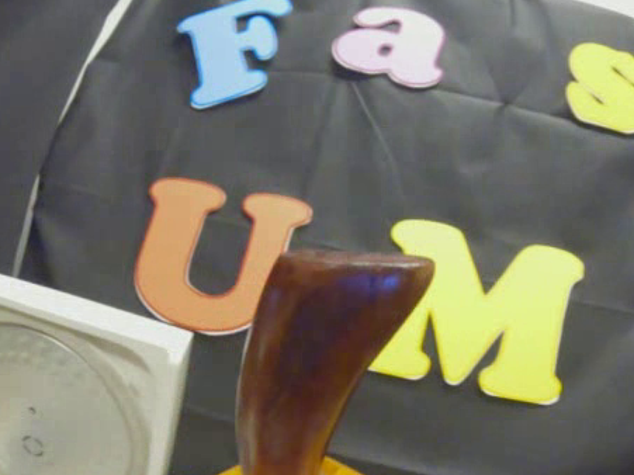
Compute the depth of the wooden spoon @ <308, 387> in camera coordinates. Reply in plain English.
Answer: Somewhere near 0.080 m.
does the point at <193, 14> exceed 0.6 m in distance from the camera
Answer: Yes.
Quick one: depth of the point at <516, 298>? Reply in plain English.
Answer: Close to 0.741 m.
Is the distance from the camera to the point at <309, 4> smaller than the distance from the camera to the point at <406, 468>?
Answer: No.
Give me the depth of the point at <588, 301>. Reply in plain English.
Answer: It's about 0.715 m away.
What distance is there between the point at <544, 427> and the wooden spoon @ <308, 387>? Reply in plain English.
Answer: 0.779 m or so.
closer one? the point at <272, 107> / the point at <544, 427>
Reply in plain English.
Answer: the point at <544, 427>
